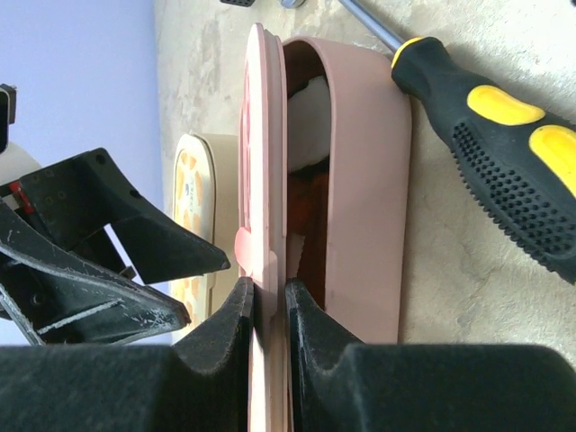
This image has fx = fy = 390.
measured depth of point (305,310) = 0.100 m
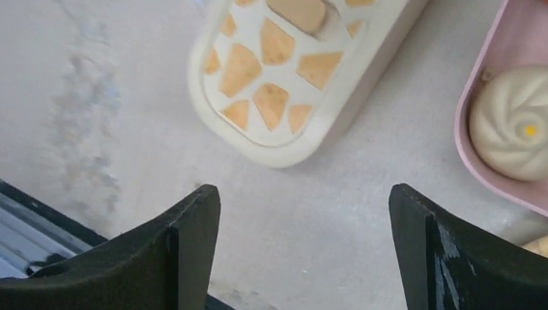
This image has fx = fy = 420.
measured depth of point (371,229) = 0.280 m
